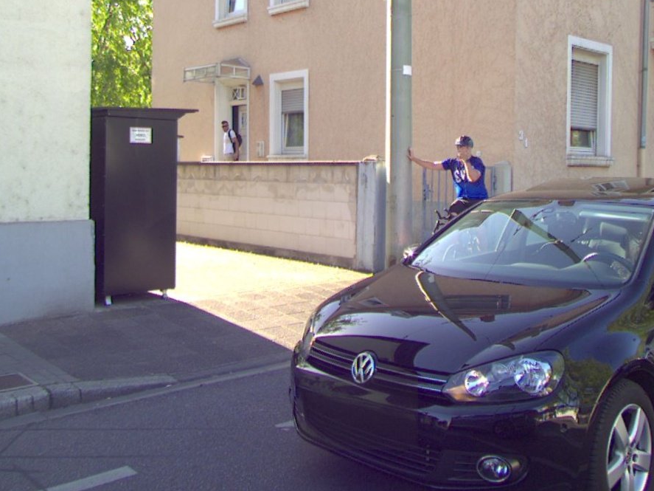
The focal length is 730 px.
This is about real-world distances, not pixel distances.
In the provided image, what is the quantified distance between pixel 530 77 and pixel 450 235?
27.5 ft

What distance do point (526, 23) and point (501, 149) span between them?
2064mm

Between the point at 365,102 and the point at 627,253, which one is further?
the point at 365,102

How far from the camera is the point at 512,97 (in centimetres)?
1232

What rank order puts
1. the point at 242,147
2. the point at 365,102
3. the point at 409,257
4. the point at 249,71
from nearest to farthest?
1. the point at 409,257
2. the point at 365,102
3. the point at 249,71
4. the point at 242,147

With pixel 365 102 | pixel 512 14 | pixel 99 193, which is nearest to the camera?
pixel 99 193

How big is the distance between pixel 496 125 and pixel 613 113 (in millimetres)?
3416

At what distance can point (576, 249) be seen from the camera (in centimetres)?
532

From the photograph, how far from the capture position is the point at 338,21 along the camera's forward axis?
49.0 feet

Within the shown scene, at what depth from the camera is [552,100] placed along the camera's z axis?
42.7 feet

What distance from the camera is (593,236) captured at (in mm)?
6086

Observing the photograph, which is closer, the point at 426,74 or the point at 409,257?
the point at 409,257

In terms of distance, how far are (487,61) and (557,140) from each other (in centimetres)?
190

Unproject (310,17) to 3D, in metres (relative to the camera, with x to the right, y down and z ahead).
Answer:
(-0.35, -4.75, 15.55)

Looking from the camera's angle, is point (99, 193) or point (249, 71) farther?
point (249, 71)

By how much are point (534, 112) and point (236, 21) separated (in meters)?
8.09

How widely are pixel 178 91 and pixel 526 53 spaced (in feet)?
33.8

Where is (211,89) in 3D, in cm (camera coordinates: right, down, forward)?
(-297, -383, 1837)

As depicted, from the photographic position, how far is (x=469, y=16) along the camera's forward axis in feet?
41.8

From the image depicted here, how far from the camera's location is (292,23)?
627 inches

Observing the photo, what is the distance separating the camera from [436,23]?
521 inches

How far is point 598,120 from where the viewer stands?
1456 centimetres

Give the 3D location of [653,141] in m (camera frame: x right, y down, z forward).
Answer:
(6.87, -2.13, 15.89)
